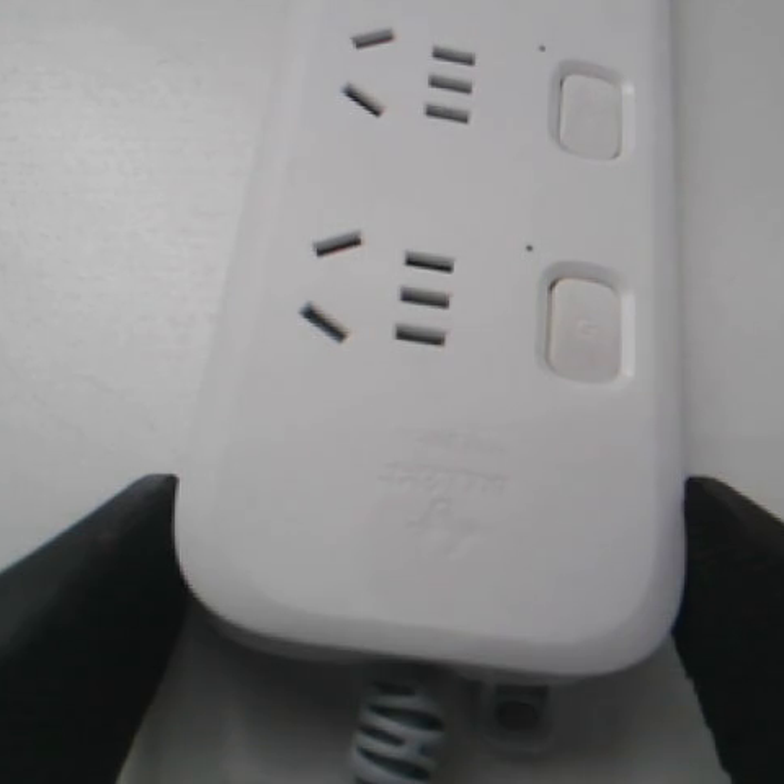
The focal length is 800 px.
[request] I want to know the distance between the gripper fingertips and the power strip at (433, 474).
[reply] My estimate: 2.8 cm.
